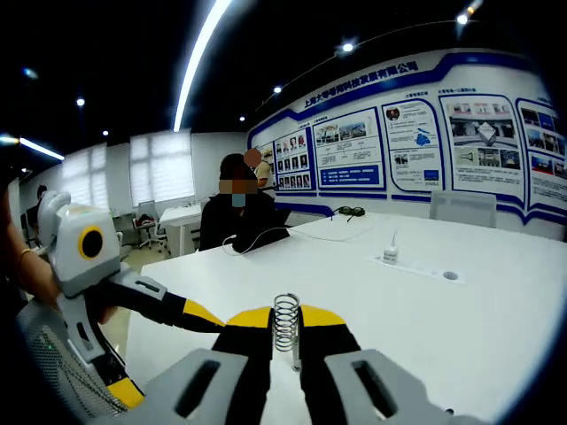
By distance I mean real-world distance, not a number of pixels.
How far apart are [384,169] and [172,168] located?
429.7 centimetres

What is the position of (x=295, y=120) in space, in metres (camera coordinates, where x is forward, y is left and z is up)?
(3.045, -0.157, 1.780)

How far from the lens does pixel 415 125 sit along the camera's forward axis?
1.500m

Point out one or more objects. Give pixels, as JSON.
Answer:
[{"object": "spring", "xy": [285, 321]}]

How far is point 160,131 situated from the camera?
3400 mm

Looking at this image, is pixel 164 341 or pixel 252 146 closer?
pixel 164 341

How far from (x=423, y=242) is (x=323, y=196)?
2.492 metres

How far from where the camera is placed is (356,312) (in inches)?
10.62

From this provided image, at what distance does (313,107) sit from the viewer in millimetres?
2642

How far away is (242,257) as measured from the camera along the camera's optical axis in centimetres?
56.6

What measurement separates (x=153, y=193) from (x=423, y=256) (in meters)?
4.709

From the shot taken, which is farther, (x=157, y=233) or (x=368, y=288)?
(x=157, y=233)

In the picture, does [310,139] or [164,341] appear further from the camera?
[310,139]

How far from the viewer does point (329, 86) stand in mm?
2260

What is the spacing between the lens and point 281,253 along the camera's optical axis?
57.4 centimetres

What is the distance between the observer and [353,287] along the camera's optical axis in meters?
0.345

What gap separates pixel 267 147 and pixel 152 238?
3235 mm

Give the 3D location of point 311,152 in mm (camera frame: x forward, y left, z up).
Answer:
(2942, -409, 1102)
